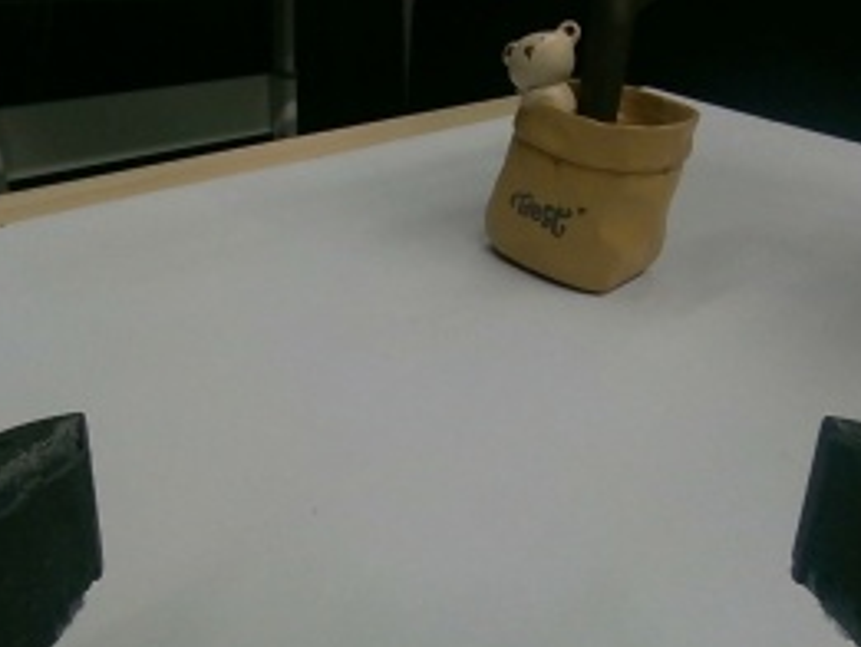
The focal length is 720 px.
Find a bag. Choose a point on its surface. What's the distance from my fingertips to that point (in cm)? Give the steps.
Where the fingertips would meet: pixel (443, 439), depth ≈ 11.4 cm
Bag: pixel (588, 176), depth ≈ 30.4 cm
Forward = object depth - fingertip depth = 30.4 - 11.4 = 19.0 cm
Right of the fingertips ≈ 7.8 cm
Down from the fingertips ≈ -9.9 cm
Total distance = sqrt(forward^2 + right^2 + down^2) = sqrt(19.0^2 + 7.8^2 + (-9.9)^2) = 22.8 cm
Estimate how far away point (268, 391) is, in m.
0.259
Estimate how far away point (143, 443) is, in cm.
23.2
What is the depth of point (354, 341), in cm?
29.1
